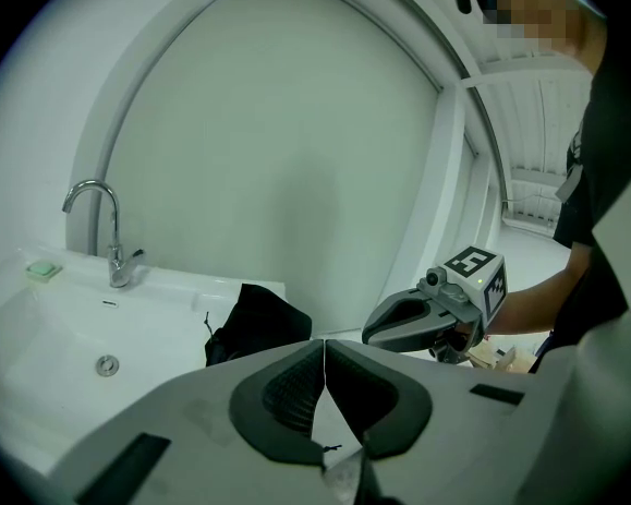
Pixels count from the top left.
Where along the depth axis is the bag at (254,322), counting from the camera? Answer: 316 millimetres
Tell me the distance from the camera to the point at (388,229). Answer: 936 millimetres
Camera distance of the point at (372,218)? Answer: 855 millimetres
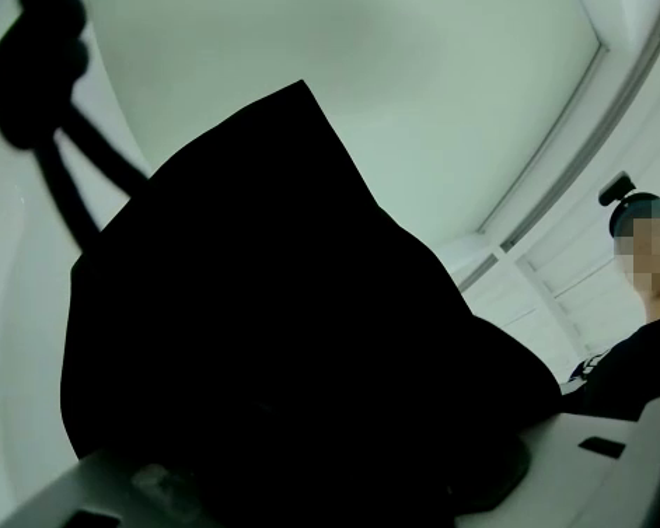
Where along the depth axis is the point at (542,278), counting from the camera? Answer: 1277 millimetres
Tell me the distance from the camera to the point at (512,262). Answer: 1393 millimetres
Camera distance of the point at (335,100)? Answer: 378 millimetres
